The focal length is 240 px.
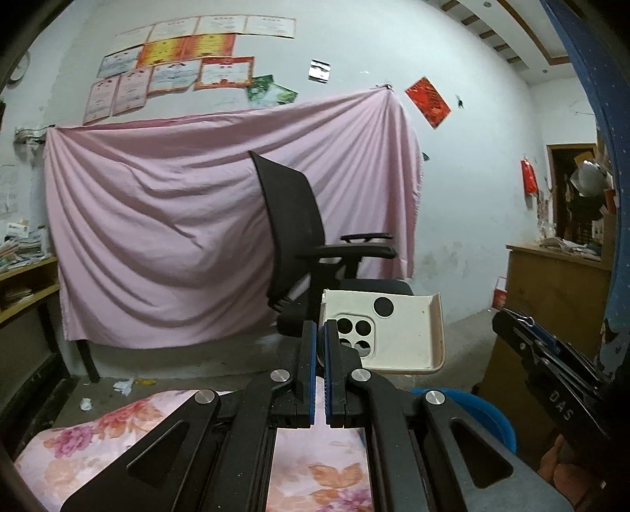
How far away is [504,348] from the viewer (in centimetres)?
59.8

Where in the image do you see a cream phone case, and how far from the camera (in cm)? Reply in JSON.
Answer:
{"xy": [398, 335], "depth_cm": 12.3}

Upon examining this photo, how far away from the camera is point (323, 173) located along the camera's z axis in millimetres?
1038

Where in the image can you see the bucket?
(472, 413)

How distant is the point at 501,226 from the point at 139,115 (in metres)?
2.620

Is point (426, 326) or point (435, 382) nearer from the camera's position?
point (426, 326)

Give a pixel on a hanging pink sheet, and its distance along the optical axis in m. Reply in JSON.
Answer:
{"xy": [157, 236], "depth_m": 0.833}

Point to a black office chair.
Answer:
(307, 244)

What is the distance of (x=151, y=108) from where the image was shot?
0.754m

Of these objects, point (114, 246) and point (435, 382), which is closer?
point (114, 246)

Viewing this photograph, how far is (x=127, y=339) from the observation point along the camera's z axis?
0.804 metres

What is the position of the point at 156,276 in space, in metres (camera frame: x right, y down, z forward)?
(-0.660, 0.043, 0.853)

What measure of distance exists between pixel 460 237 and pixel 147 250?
181.1cm

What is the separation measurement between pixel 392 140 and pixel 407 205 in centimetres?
35.9

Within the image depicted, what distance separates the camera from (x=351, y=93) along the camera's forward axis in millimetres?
1023

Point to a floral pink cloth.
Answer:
[110,445]

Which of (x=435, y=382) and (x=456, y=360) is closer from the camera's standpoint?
(x=435, y=382)

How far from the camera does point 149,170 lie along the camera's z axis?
77.1 centimetres

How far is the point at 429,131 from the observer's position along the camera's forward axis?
124.2cm

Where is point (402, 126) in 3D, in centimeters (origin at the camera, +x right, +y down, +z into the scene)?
(44.9, -72.4, 105.6)

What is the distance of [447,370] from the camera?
3.582 feet

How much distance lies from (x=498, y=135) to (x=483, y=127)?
0.274m
